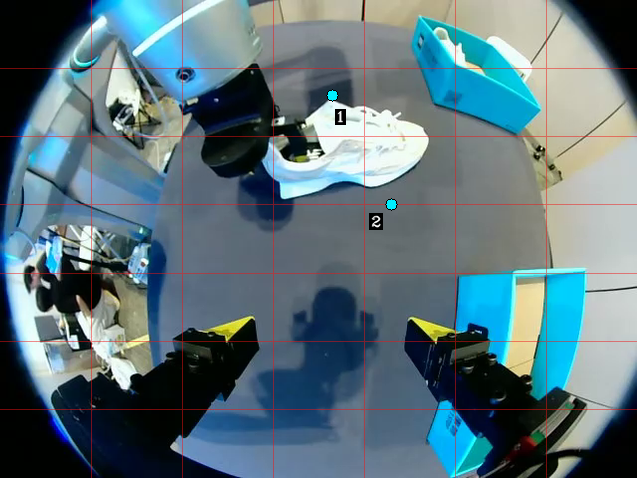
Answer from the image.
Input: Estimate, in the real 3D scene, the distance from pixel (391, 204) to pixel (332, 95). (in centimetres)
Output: Close to 29.5 cm.
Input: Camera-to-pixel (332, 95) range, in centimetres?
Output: I'd say 39.2 cm.
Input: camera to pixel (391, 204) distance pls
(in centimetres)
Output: Roughly 34.7 cm.
